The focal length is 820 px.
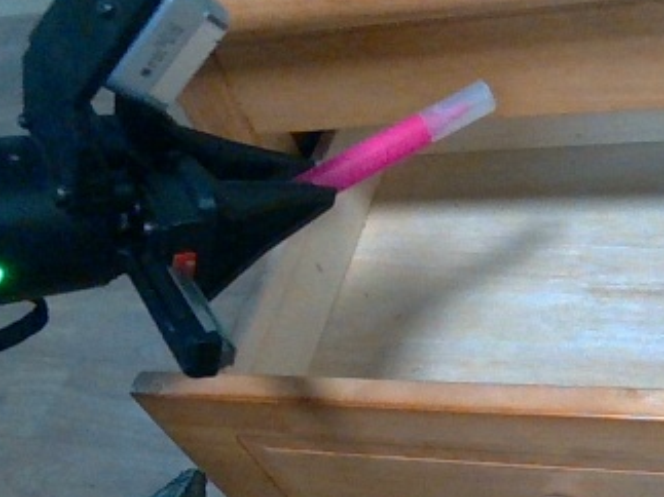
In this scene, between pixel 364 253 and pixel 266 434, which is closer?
pixel 266 434

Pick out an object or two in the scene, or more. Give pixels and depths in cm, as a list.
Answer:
- marker (387, 140): 36.2 cm

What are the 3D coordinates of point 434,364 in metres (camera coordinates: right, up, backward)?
(0.058, -0.065, -0.452)

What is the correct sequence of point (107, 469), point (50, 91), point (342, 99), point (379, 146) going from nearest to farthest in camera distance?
point (50, 91) < point (379, 146) < point (342, 99) < point (107, 469)

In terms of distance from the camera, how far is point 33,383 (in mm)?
1040

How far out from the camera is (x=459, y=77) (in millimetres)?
409

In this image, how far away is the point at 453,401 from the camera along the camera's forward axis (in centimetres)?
30.1

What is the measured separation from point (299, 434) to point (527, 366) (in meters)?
0.140

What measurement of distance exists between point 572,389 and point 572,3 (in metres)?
0.170

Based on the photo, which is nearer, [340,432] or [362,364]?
[340,432]

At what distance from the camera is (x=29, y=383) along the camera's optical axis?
3.422 ft

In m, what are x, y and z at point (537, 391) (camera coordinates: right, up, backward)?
(0.076, -0.053, -0.292)

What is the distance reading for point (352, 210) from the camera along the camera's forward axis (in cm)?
53.7

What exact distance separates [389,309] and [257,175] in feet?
0.577

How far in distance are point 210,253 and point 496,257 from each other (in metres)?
0.237

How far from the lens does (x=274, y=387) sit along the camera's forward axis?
0.341 metres

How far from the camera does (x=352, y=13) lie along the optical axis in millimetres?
389

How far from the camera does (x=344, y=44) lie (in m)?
0.416
